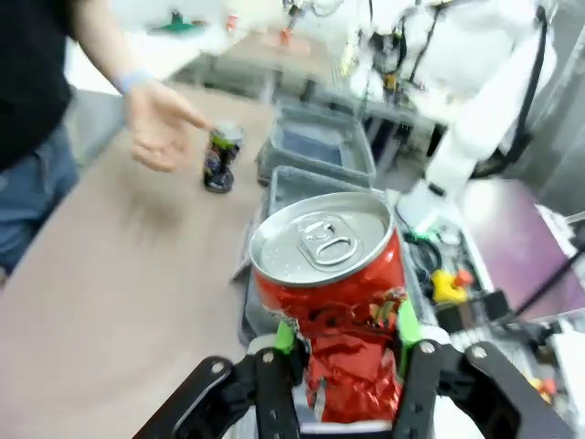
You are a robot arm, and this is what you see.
the spot at (207, 36) depth estimate: 5.8 feet
real distance the spot at (489, 131) to the spot at (207, 36): 5.8 feet
the spot at (302, 30) camera distance: 8.2 feet
farther object (the spot at (489, 131) | the spot at (572, 201)): the spot at (572, 201)
depth at the spot at (161, 344): 1.2 feet
